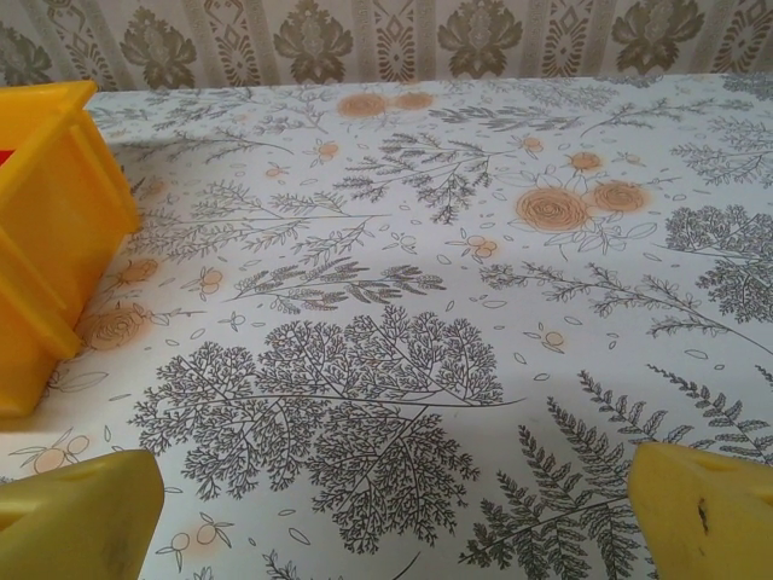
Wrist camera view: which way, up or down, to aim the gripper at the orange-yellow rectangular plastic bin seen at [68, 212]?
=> up
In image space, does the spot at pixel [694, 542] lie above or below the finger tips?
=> below
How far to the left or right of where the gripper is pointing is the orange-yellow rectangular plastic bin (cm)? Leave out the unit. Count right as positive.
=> -15.6
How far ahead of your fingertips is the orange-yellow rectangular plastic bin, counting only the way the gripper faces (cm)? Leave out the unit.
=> 15.2
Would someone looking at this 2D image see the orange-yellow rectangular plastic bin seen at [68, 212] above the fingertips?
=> yes
